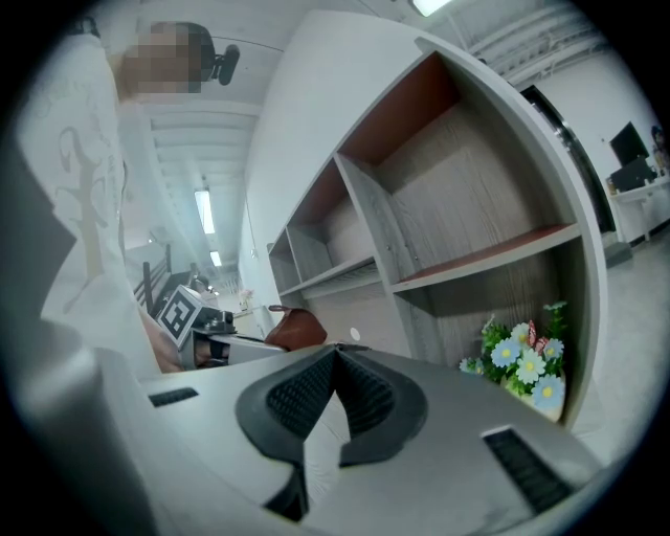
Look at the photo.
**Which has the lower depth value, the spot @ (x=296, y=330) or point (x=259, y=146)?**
the spot @ (x=296, y=330)

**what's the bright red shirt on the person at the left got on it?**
the shirt's white, with a pale tan design

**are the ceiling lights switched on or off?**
the ceiling lights are switched on.

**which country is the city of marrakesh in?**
marrakesh is in morocco.

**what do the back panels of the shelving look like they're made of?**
grey wood or wood-look board

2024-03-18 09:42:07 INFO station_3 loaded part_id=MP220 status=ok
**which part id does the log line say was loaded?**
the part id loaded was MP220.

